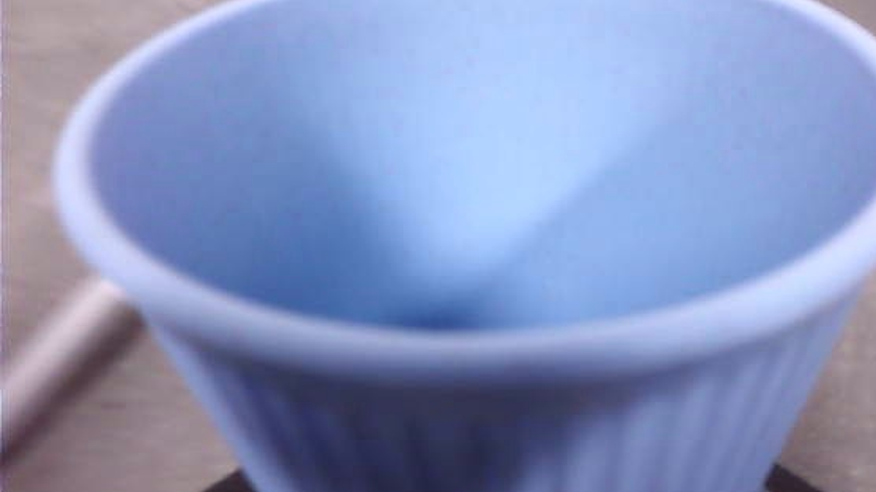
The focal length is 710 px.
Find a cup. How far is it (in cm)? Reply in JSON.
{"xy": [498, 242], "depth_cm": 12.2}
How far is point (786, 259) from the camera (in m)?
0.088
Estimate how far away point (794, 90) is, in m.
0.086
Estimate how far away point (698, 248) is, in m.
0.106
